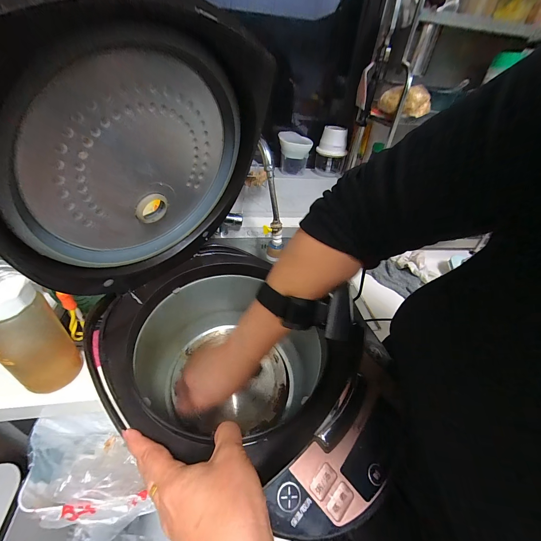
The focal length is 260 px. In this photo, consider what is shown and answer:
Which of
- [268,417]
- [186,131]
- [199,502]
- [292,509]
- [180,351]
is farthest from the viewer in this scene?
[180,351]

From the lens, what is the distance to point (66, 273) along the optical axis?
25.0 cm

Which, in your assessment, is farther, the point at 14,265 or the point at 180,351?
the point at 180,351

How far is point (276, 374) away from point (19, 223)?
0.355 metres

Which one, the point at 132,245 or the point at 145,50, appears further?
the point at 132,245

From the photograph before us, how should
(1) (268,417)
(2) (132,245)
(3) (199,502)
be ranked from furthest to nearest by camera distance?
(1) (268,417), (2) (132,245), (3) (199,502)

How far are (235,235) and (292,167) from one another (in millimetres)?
329

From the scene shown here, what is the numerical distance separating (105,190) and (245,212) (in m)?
0.677

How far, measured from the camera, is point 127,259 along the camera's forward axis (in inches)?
12.14

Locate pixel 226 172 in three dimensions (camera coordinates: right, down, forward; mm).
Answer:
(-58, -128, 339)

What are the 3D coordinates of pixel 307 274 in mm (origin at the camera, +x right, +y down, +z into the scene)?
(39, 4, 274)

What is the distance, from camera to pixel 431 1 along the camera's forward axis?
22.82 inches

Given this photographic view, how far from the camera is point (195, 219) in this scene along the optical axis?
357mm

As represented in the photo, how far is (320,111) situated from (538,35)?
0.703 m

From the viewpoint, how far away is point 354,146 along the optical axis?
845 mm

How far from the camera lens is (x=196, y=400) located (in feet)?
0.957

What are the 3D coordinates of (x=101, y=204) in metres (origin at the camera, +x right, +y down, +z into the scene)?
(-0.159, -0.062, 0.244)

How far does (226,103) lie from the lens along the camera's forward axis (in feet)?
0.865

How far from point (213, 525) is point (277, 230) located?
548 mm

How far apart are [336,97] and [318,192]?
481mm

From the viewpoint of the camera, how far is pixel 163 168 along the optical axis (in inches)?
10.67

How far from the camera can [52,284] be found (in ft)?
0.788

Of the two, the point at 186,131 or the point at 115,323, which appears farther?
the point at 115,323
